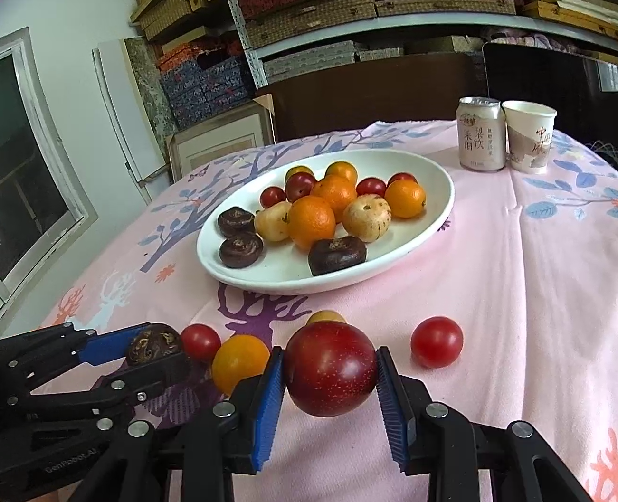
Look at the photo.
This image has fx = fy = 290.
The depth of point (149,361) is 13.0cm.
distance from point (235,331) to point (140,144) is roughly 149.3cm
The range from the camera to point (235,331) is 21.3cm.
